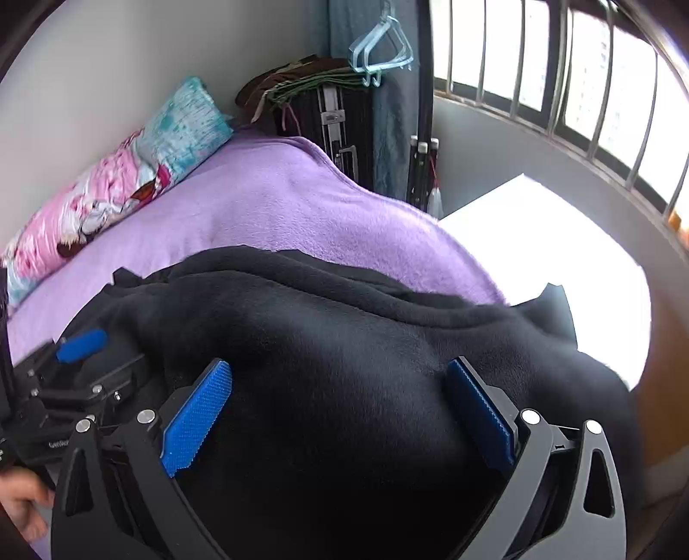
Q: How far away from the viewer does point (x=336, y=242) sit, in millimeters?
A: Approximately 335 millimeters
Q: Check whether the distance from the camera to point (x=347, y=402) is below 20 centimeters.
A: Yes
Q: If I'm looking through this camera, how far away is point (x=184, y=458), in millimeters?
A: Approximately 64 millimeters
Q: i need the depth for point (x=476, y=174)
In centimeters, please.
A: Approximately 76.8 centimeters
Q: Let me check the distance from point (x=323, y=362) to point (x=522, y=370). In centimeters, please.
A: Approximately 10.1 centimeters
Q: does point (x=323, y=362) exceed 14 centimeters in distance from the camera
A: No
